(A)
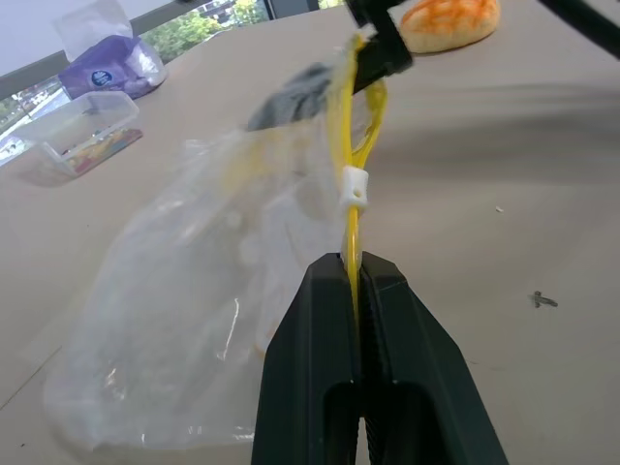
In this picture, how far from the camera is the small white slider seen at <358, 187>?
0.098 meters
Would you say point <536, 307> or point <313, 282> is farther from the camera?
point <536, 307>
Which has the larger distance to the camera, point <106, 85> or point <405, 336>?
point <106, 85>
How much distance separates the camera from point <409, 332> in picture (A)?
0.066 meters
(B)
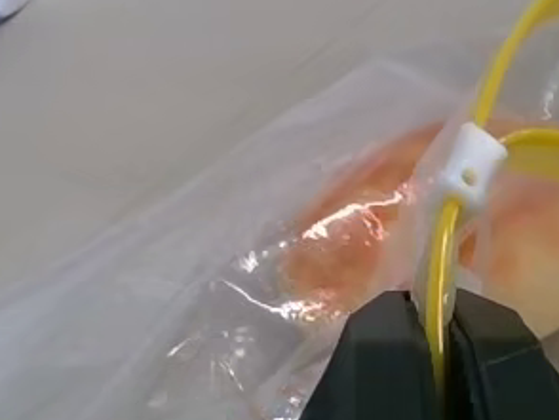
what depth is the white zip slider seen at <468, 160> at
0.090 meters
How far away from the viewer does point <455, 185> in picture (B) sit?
0.088 meters
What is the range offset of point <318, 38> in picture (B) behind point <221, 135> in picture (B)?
0.093 meters
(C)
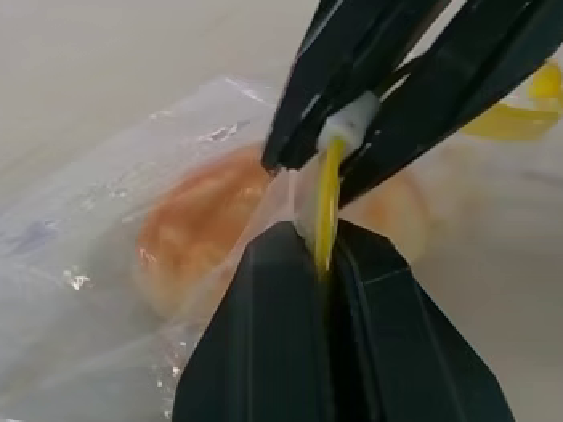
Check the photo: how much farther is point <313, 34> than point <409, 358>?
0.036 meters
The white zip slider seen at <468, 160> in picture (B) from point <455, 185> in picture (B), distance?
0.004 meters
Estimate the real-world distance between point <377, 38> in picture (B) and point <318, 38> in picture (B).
0.035 meters
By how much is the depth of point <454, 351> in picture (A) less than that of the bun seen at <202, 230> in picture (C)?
0.118 meters
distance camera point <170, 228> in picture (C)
0.185 meters
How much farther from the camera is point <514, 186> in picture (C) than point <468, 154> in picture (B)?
0.152 meters
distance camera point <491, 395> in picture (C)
0.065 meters
